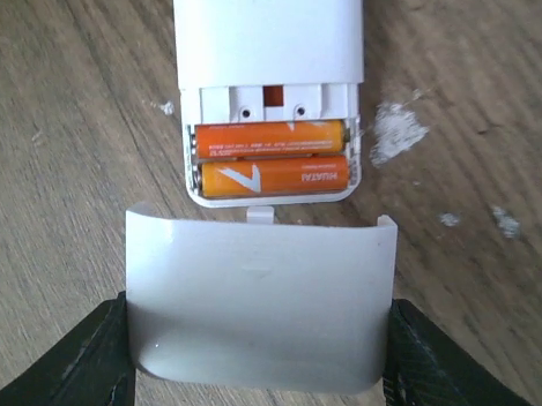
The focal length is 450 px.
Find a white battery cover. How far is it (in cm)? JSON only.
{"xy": [254, 292], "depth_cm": 8.6}
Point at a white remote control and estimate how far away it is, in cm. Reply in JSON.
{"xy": [266, 15], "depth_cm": 12.4}
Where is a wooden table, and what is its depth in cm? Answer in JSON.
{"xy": [7, 142], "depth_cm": 17.1}
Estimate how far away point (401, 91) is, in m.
0.145
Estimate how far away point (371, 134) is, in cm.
14.6
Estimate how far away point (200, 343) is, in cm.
8.8
